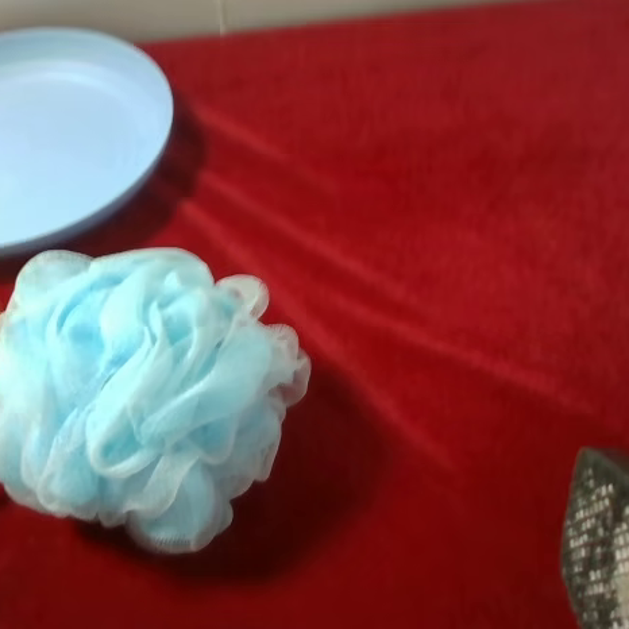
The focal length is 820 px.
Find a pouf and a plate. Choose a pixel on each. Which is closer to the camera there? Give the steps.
Pouf: pixel (137, 393), depth ≈ 33.0 cm
Plate: pixel (11, 135), depth ≈ 58.9 cm
Depths: 33.0 < 58.9
Closer: pouf
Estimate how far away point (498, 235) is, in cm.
48.9
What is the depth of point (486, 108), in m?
0.56
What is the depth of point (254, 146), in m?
0.56
